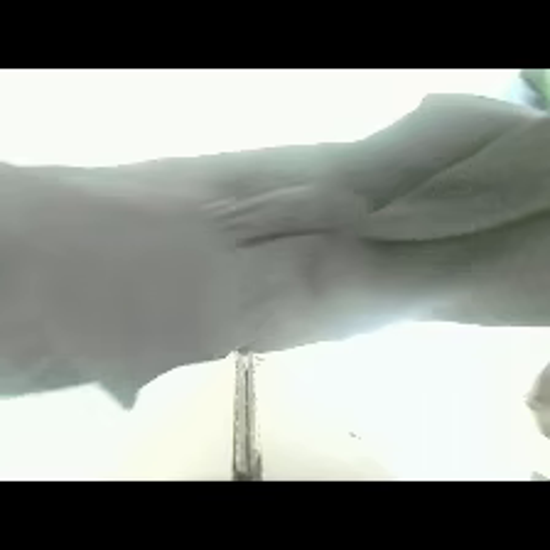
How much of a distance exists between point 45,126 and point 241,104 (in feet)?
0.488

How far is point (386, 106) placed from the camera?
532mm

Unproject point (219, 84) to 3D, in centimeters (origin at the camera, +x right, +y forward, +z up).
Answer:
(-2.7, 43.4, 14.7)

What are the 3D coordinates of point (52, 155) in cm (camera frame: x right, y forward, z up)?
(-12.8, 37.0, 8.1)

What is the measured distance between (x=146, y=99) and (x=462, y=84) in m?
0.348

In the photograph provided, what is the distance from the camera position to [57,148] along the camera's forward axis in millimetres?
372

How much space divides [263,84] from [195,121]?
2.74 inches

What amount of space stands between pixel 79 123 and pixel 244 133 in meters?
0.126

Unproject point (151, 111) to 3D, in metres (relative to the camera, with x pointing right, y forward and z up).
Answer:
(-0.072, 0.404, 0.119)

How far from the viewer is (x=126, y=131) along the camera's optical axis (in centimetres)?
39.6

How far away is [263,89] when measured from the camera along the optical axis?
45.6 centimetres

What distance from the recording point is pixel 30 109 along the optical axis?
360mm

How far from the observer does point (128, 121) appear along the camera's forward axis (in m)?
0.396

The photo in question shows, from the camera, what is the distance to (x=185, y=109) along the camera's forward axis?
41.9 cm

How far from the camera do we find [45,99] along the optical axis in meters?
0.365

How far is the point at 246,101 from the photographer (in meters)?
0.448
